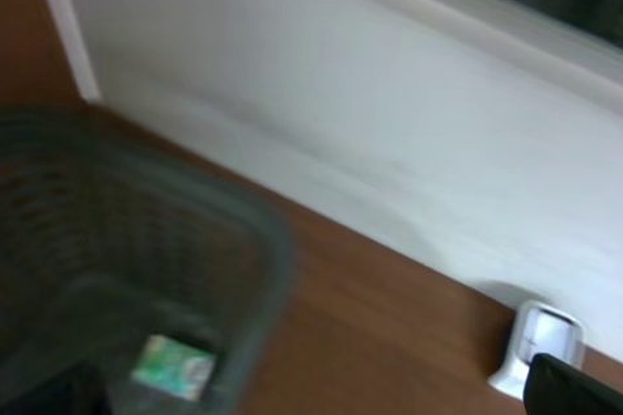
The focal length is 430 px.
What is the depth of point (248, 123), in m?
0.62
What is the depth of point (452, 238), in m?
0.63
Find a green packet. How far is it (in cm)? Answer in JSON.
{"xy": [174, 368], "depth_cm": 48.2}
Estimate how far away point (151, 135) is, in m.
0.73
